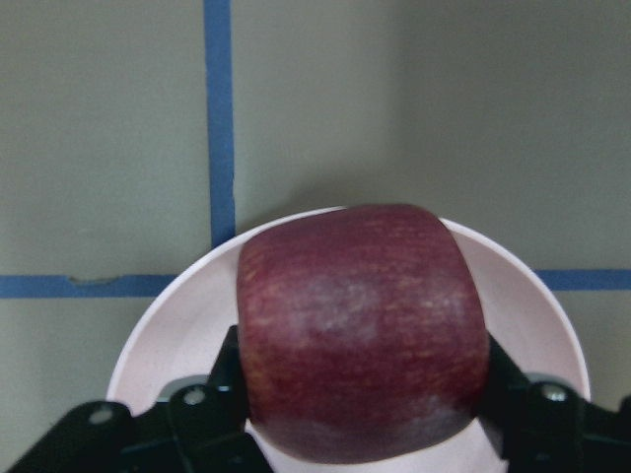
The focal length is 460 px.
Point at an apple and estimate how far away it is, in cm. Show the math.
Location: (365, 337)
Endpoints: (241, 353), (482, 314)
Apparent span = √((482 - 241)² + (353 - 314)²) = 244 px
True span ≈ 6.1 cm
Distance = focal length · true span / apparent span = 460 · 6.1 / 244 = 11.5 cm
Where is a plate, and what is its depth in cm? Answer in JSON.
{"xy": [174, 344], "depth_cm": 18.2}
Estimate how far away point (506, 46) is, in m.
0.18
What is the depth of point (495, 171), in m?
0.19
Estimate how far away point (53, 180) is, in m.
0.18
